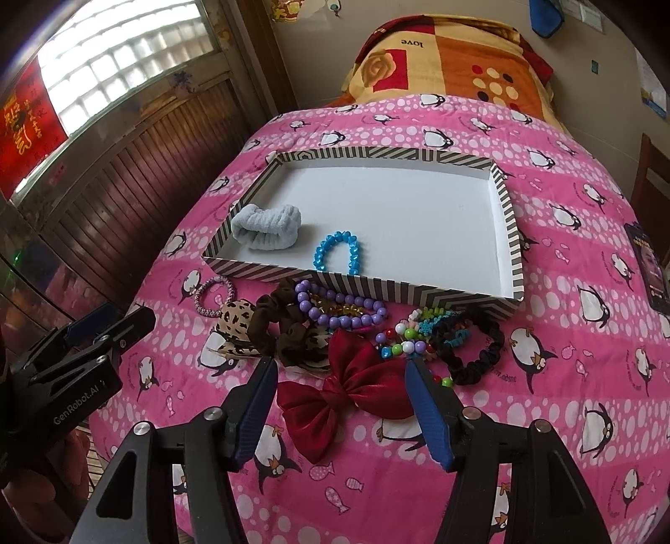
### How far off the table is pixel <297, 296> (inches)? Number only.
1.2

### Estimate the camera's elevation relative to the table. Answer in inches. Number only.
8.1

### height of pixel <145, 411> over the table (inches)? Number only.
0.0

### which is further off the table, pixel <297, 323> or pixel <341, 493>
pixel <297, 323>

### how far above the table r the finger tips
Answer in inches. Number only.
3.1

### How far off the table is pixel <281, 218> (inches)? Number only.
1.5

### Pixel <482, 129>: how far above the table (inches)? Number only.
0.8

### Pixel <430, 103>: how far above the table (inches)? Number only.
1.7

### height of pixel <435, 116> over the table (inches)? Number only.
1.0

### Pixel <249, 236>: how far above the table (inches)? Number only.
0.9

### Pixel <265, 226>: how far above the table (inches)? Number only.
1.5

